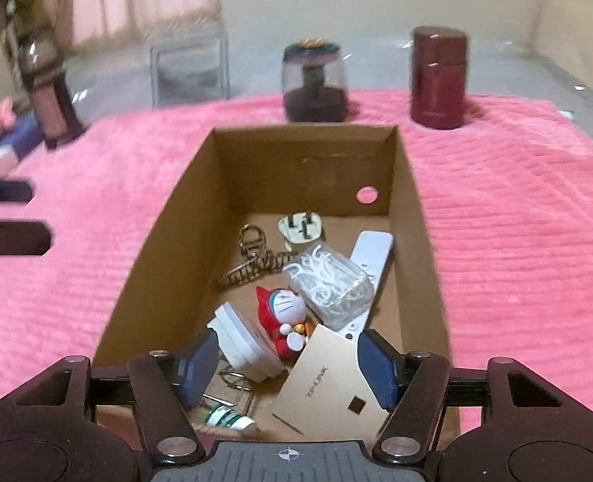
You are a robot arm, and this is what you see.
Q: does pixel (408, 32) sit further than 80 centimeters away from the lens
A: Yes.
